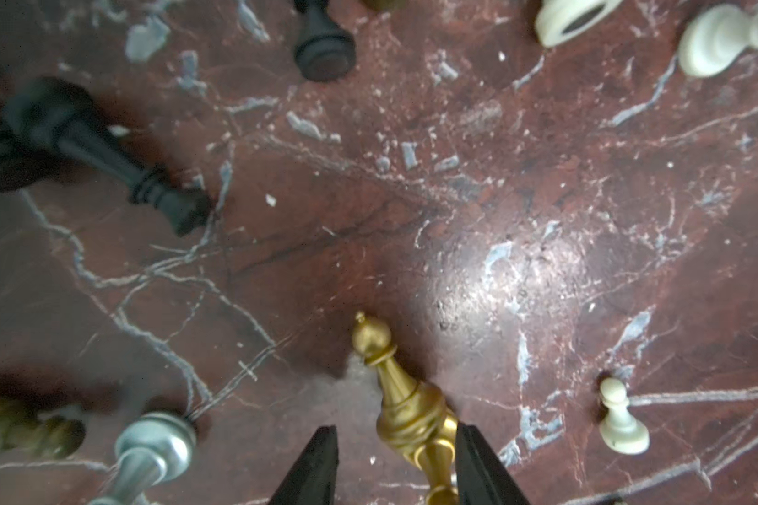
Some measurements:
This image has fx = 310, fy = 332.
what's the forward distance to the black pawn near (x=324, y=53) from the fingertips along the tool axis
A rough figure will do.

24 mm

Looking at the image, is the black pawn near (x=324, y=53) situated on the gripper's left or right?

left

What is the forward (approach-axis) distance from the jaw tips to the gold pawn near (x=416, y=419)? A rough figure will do.

6 mm

If I wanted my jaws lined up with the gold pawn near (x=416, y=419), how far would I slide sideways? A rough figure will do.

7 mm to the right

